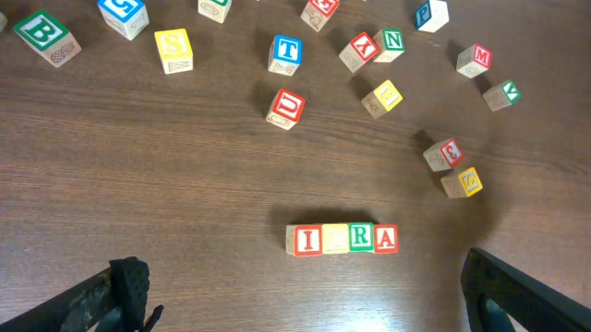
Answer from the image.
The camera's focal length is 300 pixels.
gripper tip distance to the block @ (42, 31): 315 millimetres
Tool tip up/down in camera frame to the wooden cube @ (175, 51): up
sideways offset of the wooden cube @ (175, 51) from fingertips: left 118 millimetres
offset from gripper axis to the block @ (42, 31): left 222 millimetres, up 64 millimetres
